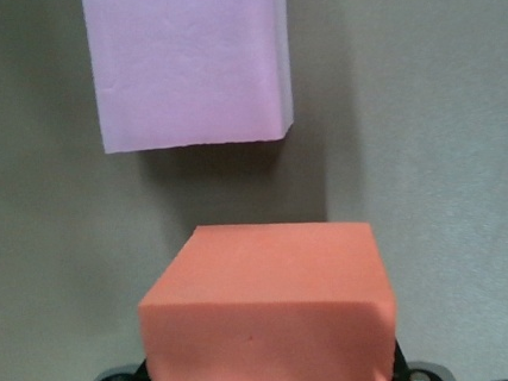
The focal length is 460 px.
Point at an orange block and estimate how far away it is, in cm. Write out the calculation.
Position in the image: (268, 320)
Edge pixels: (142, 335), (394, 335)
Apparent size = 394 - 142 = 252 px
True size ≈ 6.0 cm
Depth = focal length · true size / apparent size = 460 · 6.0 / 252 = 11.0 cm
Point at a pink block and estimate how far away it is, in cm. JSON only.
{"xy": [186, 17], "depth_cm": 14.1}
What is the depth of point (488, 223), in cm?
21.0
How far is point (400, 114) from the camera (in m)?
0.202
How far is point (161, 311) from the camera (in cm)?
10.7
